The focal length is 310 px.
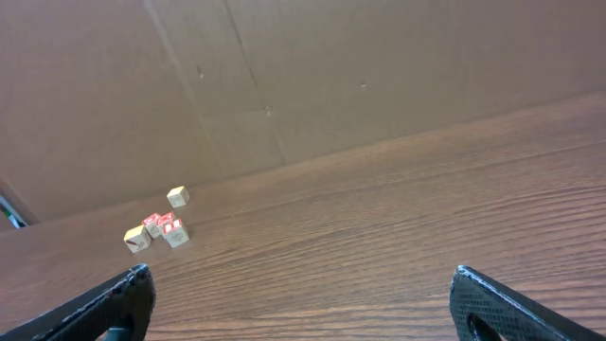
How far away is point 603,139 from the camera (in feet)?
1.315

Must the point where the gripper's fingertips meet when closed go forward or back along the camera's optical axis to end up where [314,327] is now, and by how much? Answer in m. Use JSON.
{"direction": "forward", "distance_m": 0.197}

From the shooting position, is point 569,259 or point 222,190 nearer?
point 569,259

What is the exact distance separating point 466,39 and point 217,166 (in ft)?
1.770

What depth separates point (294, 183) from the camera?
1.877 feet

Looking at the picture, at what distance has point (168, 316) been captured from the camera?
1.195 ft

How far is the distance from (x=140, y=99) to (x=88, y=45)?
0.441ft

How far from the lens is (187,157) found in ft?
2.264

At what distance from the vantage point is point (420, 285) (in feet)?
0.970

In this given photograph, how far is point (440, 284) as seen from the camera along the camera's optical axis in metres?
0.290

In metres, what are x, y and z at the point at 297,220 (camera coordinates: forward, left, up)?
(0.460, 0.004, -0.076)

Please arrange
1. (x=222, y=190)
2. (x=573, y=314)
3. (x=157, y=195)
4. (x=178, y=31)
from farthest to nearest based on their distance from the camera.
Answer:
(x=157, y=195) > (x=222, y=190) > (x=178, y=31) > (x=573, y=314)

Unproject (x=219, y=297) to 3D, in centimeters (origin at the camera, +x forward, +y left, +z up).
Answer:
(36.7, 9.7, -15.4)

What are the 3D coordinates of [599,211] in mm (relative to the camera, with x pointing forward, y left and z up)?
(305, -300, -43)

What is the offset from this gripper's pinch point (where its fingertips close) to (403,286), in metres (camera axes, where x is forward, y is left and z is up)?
(0.206, -0.102, -0.081)

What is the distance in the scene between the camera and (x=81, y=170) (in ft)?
2.501

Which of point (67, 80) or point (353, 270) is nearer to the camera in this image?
point (353, 270)

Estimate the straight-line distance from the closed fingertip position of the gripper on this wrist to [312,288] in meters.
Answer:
0.259

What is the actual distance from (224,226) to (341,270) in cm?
23.8

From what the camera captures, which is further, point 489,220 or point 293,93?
point 293,93

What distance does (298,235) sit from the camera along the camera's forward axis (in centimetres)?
42.6

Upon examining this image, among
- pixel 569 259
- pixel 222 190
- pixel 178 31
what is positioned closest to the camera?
pixel 569 259

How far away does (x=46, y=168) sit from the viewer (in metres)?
0.780

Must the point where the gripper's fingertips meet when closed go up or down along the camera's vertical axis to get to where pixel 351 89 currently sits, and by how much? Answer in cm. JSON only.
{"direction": "up", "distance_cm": 18.3}

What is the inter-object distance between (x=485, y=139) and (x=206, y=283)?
473mm

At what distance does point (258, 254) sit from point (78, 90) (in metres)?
0.558

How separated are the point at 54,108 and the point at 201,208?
0.430 metres
